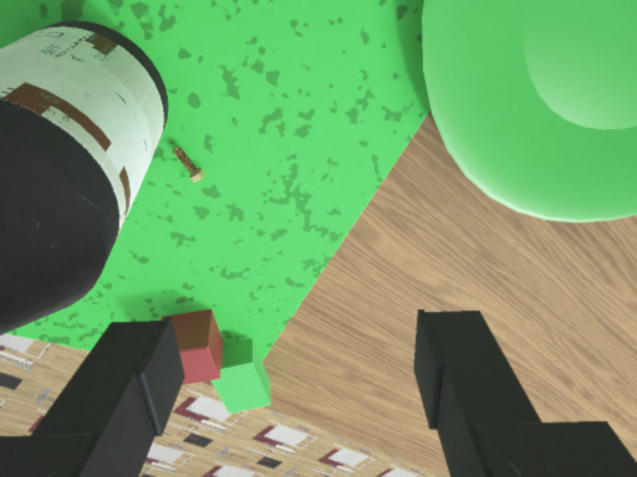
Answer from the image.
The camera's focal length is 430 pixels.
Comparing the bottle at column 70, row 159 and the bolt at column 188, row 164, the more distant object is the bolt.
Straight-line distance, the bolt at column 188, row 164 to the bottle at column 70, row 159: 11 centimeters.
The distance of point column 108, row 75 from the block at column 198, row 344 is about 17 centimeters.
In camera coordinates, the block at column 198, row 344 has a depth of 27 centimeters.
